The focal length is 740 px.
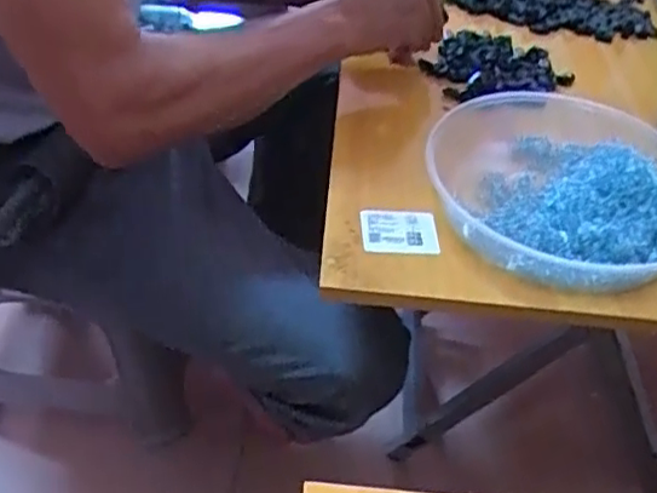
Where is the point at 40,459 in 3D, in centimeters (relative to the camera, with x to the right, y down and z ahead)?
(-39.6, 29.3, 101.4)

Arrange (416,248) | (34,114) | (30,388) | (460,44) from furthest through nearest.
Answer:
(30,388) → (460,44) → (34,114) → (416,248)

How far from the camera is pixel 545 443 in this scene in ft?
4.518

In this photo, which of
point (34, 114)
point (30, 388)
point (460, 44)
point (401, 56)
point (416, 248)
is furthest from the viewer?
point (30, 388)

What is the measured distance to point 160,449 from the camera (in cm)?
102.8

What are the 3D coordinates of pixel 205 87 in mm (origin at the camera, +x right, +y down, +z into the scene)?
(-98, -126, 585)

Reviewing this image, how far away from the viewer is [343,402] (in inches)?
25.95

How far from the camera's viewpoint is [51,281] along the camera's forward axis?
786mm

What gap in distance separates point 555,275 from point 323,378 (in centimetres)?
22.6

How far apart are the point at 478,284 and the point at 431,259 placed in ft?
0.152

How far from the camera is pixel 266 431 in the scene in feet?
3.333

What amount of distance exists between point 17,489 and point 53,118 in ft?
2.020

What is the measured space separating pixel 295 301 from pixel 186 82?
0.208 meters

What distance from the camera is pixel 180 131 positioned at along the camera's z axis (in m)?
0.690

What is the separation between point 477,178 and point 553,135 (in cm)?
11.1

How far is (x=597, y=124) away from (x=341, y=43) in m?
0.256

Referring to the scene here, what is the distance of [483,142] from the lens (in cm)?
67.9

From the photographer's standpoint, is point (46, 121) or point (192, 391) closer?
point (46, 121)

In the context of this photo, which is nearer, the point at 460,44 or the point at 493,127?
the point at 493,127

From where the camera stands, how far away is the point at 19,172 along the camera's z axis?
2.172ft

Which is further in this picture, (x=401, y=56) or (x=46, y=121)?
(x=401, y=56)

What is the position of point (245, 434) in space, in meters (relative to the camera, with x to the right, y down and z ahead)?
(-0.115, 0.260, 1.018)

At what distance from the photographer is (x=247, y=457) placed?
3.396 feet
